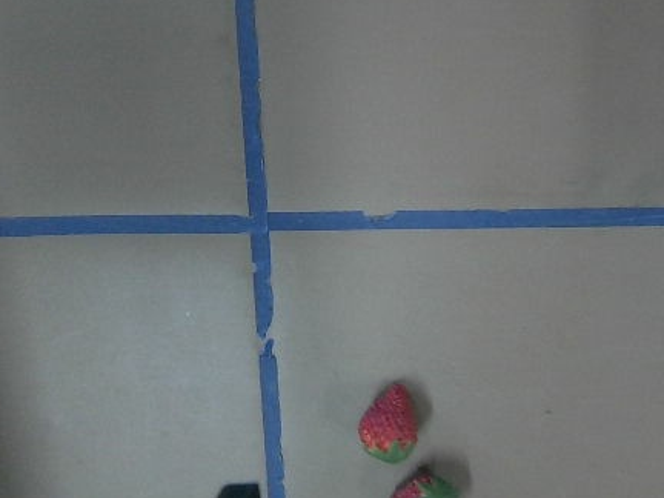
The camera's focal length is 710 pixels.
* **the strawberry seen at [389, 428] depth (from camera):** 36.3 cm.
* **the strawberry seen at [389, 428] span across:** 3.3 cm.
